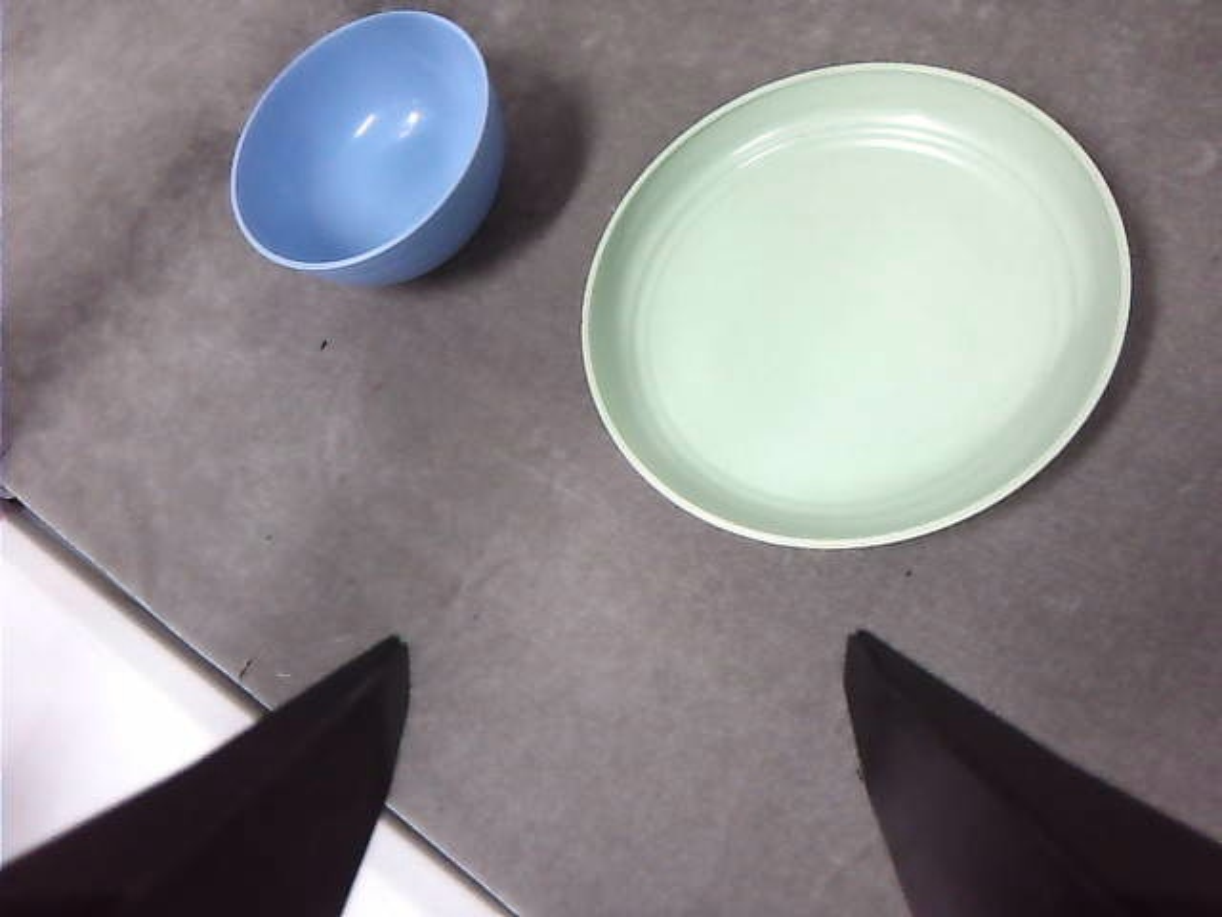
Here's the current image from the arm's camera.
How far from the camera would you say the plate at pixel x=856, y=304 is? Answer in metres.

0.347

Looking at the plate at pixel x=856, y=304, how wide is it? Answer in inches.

7.9

